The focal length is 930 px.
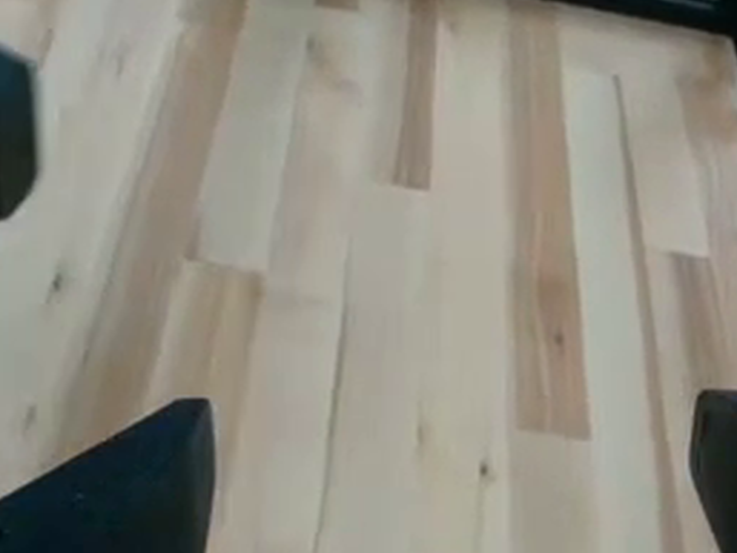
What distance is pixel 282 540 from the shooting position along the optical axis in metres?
0.421

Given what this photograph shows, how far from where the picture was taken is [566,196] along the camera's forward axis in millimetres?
592

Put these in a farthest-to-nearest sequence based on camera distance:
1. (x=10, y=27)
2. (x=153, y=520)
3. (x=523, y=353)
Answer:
(x=10, y=27)
(x=523, y=353)
(x=153, y=520)

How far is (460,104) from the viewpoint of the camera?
2.054 ft

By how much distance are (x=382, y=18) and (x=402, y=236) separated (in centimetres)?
20.2

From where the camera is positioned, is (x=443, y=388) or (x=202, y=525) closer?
(x=202, y=525)

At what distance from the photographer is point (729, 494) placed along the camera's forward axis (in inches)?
3.83

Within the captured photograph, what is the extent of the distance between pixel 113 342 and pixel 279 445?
0.099 metres

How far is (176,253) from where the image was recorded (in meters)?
0.505

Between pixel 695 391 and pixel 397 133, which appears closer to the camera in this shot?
pixel 695 391

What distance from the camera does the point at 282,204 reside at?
0.541m

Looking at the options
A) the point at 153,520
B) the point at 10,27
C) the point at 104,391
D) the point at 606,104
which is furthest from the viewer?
the point at 606,104

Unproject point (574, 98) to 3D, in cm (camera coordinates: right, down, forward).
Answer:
(14.5, -12.5, 65.5)

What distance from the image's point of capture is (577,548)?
44.6 cm

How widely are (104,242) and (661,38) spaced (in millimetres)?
461

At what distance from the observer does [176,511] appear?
0.091 meters

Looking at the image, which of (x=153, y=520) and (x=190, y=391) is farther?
(x=190, y=391)

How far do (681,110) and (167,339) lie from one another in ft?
1.355

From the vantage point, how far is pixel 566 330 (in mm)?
527

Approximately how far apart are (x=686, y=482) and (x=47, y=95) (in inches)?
16.74

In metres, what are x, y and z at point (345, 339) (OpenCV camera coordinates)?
(-0.012, 0.033, 0.493)

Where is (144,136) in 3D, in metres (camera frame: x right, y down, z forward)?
(-0.133, -0.083, 0.551)

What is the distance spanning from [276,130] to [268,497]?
0.241 meters
